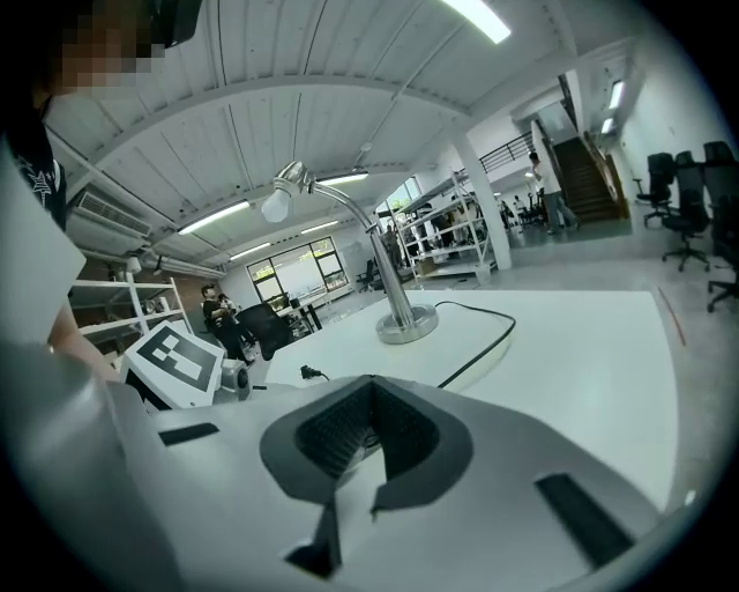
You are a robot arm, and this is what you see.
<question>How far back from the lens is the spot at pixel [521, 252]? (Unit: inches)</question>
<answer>97.0 inches</answer>
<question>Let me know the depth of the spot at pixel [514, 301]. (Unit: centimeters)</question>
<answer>30.2 centimeters</answer>
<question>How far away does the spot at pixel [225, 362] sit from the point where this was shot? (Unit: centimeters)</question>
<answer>12.1 centimeters</answer>
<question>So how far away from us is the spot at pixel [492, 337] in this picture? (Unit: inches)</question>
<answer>9.5 inches</answer>
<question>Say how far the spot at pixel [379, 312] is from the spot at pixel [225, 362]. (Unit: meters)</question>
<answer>0.503 meters</answer>
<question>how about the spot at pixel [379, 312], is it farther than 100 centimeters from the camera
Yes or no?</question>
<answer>No</answer>
